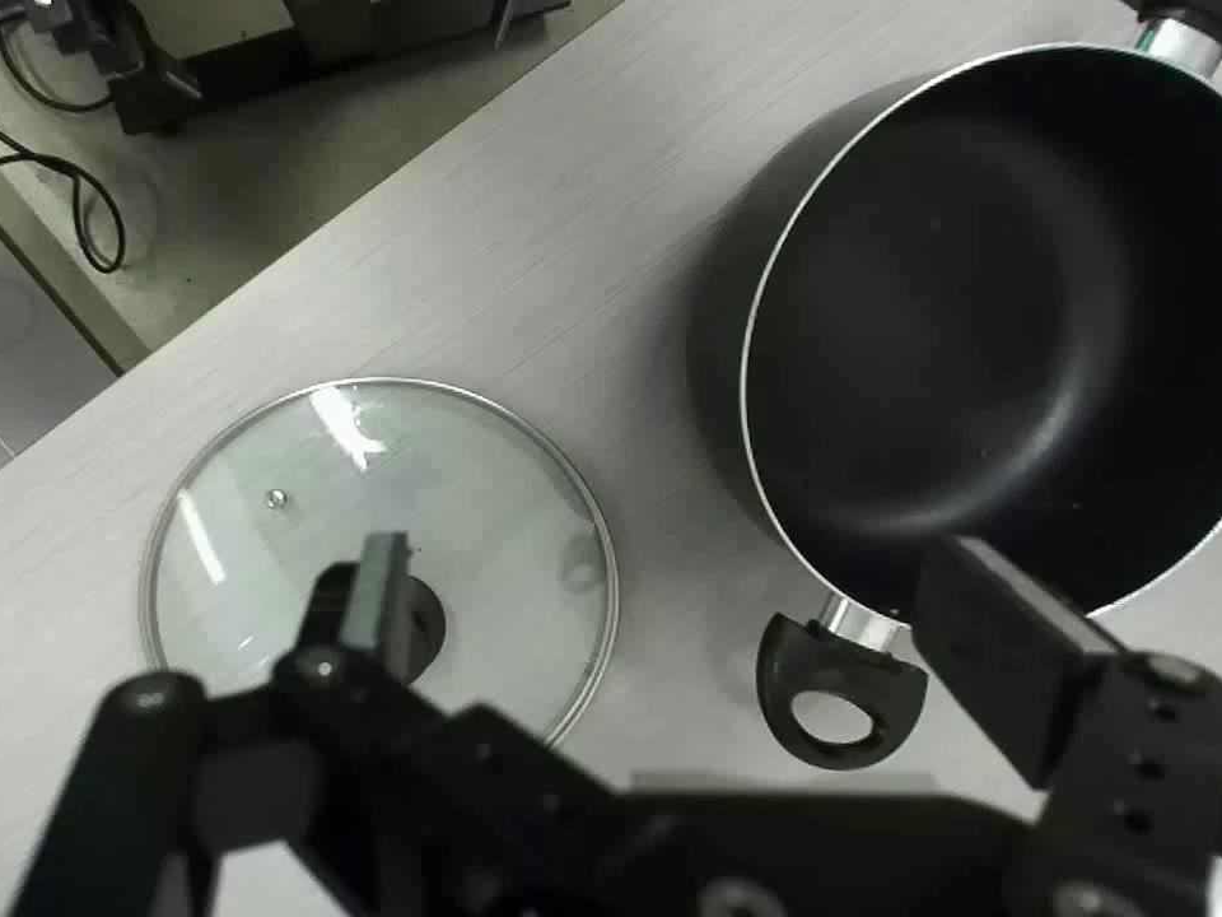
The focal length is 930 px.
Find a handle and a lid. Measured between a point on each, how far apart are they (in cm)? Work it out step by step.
Handle: pixel (814, 660), depth ≈ 41.4 cm
Lid: pixel (365, 456), depth ≈ 48.2 cm
Gap across the image ≈ 22.6 cm
Depth gap = 48.2 − 41.4 = 6.8 cm
Straight-line distance = √(gap across the image² + depth gap²) = √(22.6² + 6.8²) = 23.6 cm
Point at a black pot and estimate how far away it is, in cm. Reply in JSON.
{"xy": [999, 371], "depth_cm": 49.8}
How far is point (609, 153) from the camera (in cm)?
45.8
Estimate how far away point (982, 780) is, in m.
0.560
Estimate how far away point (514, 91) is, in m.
0.448
